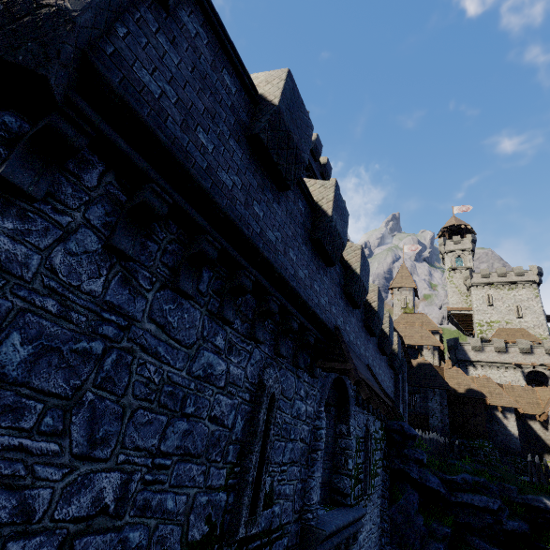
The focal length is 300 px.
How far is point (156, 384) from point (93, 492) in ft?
3.62

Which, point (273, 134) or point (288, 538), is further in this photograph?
point (288, 538)

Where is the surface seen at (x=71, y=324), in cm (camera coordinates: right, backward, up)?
(-193, -289, -47)

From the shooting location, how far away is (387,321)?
569 inches

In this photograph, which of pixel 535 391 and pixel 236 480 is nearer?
pixel 236 480

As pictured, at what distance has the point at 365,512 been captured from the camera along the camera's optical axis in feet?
31.1

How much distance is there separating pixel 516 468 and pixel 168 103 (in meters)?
39.5

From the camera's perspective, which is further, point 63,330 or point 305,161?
point 305,161

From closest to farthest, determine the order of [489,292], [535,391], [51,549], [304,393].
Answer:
1. [51,549]
2. [304,393]
3. [535,391]
4. [489,292]

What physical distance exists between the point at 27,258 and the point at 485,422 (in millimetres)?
36937

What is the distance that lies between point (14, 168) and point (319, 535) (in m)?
8.30

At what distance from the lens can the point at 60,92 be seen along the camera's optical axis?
2.57 meters

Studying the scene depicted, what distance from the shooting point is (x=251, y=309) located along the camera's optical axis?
18.4 ft

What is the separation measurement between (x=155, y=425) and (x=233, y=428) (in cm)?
167

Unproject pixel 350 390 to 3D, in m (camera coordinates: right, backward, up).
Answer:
(2.81, -11.08, -4.25)

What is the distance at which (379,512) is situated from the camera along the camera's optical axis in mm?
13857

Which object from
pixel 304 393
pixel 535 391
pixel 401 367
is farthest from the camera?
pixel 535 391

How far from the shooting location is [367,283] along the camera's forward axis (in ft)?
34.4

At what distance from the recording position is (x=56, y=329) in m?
2.78

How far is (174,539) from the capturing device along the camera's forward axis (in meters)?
3.80

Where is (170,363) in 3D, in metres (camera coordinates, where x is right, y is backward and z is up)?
(-1.33, -3.90, -1.13)

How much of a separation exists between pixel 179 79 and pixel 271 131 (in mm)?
1744

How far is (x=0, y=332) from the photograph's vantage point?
2.43 meters
